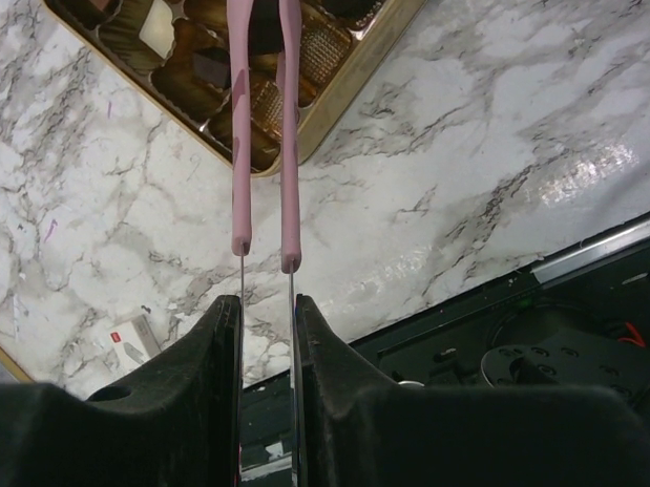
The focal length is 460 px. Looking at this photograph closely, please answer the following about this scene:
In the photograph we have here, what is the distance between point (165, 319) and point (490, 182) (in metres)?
0.256

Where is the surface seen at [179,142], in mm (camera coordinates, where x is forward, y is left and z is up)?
(311, 102, 71)

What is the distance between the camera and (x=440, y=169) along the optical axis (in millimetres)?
272

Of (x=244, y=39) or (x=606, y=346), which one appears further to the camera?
(x=606, y=346)

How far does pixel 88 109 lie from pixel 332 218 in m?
0.199

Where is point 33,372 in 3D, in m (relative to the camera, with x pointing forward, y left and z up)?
(0.413, 0.282, -0.124)

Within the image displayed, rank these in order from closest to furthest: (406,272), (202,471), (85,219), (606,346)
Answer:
1. (202,471)
2. (606,346)
3. (406,272)
4. (85,219)

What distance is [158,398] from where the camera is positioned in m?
0.068

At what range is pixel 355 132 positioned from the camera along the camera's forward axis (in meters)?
0.279

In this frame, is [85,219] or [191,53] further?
[85,219]

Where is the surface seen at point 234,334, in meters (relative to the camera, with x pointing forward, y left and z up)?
(0.131, 0.026, -0.026)

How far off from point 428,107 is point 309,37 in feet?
0.261

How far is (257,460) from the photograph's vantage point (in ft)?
1.200

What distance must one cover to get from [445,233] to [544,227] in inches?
2.08

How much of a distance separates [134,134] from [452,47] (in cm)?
21.7

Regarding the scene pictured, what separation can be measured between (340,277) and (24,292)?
0.296m

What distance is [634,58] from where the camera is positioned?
23.6cm

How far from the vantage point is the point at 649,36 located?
0.232 metres

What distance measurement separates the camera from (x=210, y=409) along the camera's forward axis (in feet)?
0.312

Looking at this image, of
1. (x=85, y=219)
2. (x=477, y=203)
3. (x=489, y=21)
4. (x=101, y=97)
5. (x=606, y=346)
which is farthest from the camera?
(x=85, y=219)

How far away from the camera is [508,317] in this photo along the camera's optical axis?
0.275 metres

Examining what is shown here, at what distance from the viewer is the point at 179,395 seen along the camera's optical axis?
0.070 meters

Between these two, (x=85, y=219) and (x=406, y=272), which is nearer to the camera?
(x=406, y=272)
